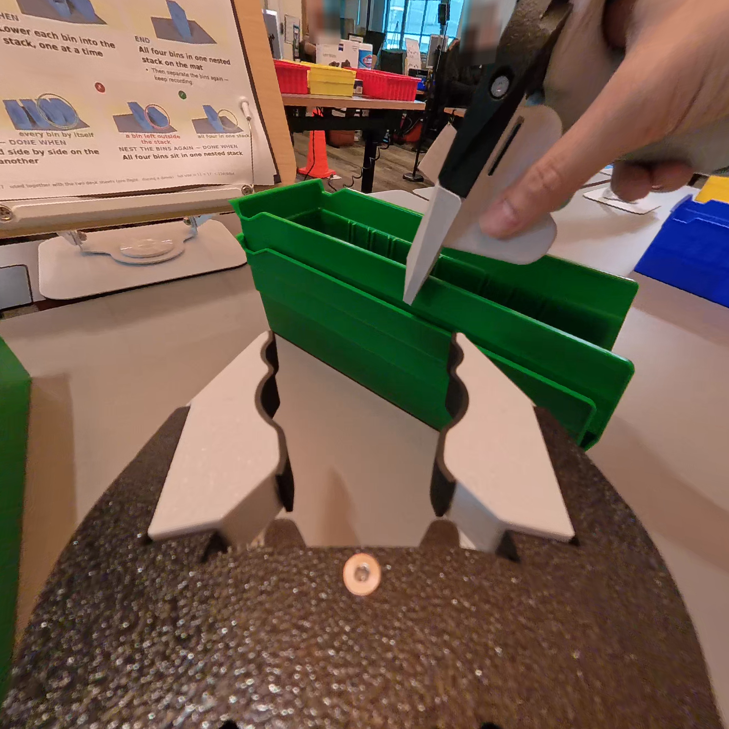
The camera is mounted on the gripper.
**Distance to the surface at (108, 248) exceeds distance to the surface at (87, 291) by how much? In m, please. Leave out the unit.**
0.056

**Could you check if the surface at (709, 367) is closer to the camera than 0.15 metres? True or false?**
false

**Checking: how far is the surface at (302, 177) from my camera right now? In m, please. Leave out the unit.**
3.083

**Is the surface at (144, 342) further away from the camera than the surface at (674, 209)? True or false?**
false

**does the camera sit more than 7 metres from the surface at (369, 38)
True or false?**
false

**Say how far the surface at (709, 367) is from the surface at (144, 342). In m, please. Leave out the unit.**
0.627

